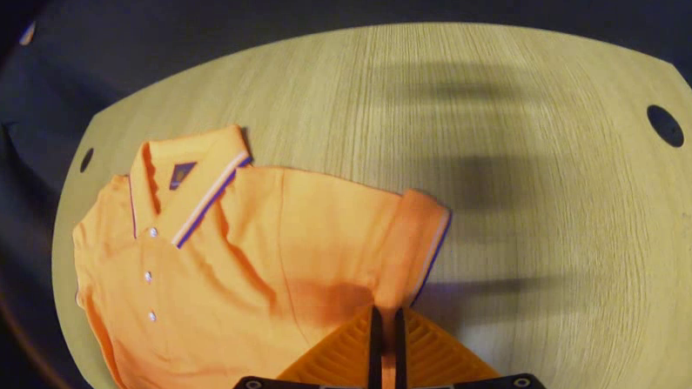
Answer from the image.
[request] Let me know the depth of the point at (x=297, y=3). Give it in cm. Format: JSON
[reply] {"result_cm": 21.8}
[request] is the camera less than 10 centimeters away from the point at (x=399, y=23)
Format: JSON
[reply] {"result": false}
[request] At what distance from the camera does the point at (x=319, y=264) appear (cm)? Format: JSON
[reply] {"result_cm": 16.8}
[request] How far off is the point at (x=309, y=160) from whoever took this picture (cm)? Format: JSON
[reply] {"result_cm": 20.0}
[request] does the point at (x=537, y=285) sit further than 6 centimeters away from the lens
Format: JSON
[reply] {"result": true}
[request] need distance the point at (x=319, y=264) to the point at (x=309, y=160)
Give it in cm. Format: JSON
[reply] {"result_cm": 8.3}
